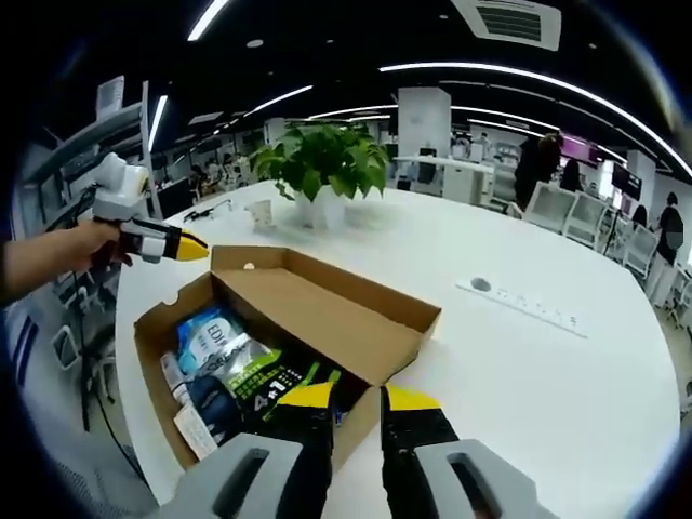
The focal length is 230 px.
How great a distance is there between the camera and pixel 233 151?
497.5 cm

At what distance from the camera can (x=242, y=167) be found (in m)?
4.566

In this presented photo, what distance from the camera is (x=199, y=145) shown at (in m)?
4.358

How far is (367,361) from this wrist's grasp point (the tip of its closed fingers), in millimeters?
60

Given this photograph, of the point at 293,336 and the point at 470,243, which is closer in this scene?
the point at 293,336

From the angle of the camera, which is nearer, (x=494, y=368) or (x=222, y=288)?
(x=494, y=368)

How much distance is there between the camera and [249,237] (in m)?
0.626

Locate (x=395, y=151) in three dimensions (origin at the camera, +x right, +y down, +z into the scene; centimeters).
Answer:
(97.3, -313.7, 504.7)

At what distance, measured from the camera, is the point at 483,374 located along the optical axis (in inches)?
9.32

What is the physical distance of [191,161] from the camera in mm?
4398

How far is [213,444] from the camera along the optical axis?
0.394 feet

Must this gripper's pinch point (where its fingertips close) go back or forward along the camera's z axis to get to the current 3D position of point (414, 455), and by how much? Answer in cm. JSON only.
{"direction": "back", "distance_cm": 7.9}

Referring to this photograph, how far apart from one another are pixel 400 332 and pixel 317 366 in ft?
0.418

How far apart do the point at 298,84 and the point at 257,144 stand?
2180 mm

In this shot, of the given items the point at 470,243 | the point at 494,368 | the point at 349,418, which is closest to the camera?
the point at 349,418

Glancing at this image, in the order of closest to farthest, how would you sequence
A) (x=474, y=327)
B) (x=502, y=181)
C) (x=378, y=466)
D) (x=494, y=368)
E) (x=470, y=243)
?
(x=378, y=466), (x=494, y=368), (x=474, y=327), (x=470, y=243), (x=502, y=181)

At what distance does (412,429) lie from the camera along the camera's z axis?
2.50 inches

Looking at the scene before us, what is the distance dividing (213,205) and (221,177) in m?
4.772

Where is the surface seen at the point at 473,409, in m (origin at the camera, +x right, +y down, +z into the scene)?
(0.131, 0.148, 0.201)

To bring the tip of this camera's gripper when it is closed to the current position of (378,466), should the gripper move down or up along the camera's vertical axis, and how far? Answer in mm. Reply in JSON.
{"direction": "down", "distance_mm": 124}

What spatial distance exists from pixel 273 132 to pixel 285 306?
6882 millimetres

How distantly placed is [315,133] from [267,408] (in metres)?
0.519

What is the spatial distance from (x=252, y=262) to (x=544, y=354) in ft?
1.617

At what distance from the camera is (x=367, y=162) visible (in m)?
0.517

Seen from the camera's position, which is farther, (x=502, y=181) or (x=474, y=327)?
(x=502, y=181)

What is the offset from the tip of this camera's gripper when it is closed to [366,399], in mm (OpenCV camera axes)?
(-4, 31, 18)

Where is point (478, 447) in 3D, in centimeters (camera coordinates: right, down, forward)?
(3.6, 5.0, 4.6)
